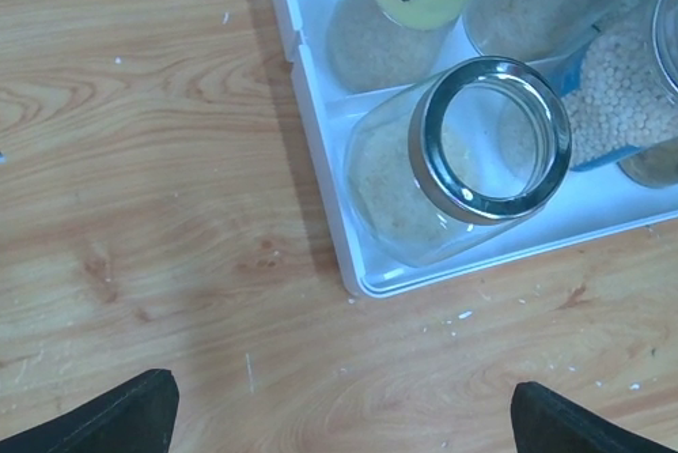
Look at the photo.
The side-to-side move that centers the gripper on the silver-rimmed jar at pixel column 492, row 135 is 61 millimetres to the right.
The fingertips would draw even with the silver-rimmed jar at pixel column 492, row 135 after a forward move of 136 millimetres.
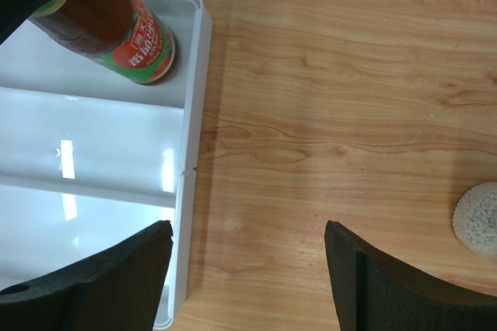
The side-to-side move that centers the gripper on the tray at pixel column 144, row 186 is 101 millimetres to the left.
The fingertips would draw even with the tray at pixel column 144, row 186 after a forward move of 115 millimetres.
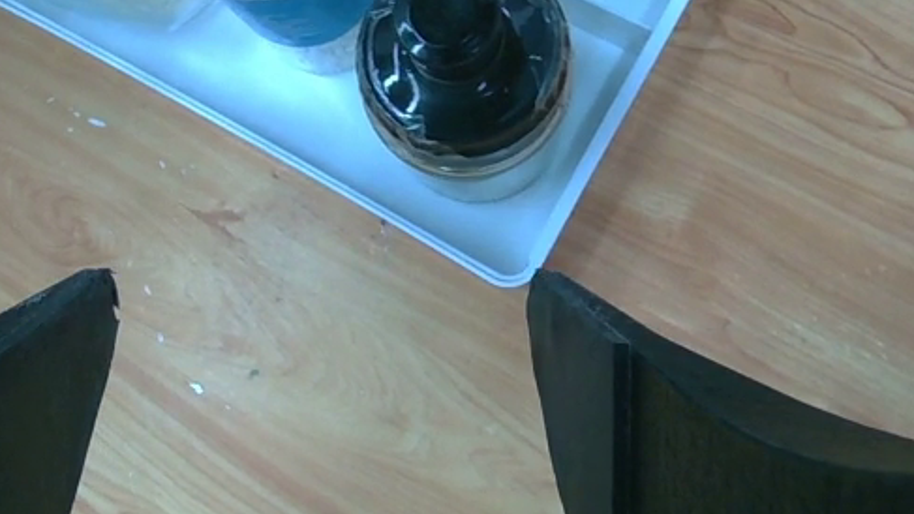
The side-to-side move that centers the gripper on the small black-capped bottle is 34 millimetres to the right.
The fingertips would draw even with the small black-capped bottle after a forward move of 70 millimetres.
